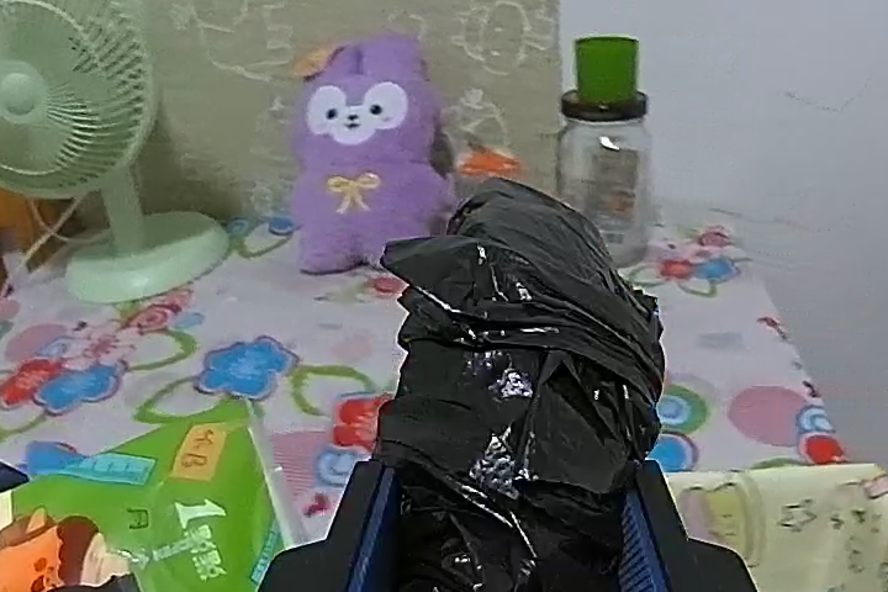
the purple plush z-depth (meters): 0.632
the purple plush est. width (meters): 0.120
